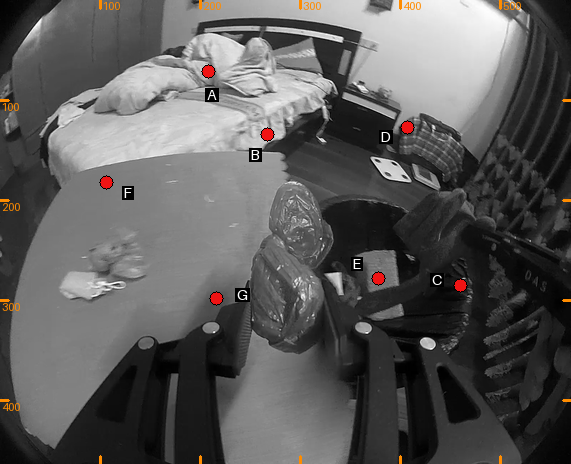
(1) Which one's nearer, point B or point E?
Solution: Point E.
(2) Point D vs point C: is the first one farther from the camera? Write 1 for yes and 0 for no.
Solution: 1
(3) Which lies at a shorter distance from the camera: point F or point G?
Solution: Point G.
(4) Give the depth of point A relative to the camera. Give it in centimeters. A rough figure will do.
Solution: 91 cm.
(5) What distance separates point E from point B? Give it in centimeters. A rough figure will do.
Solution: 85 cm.
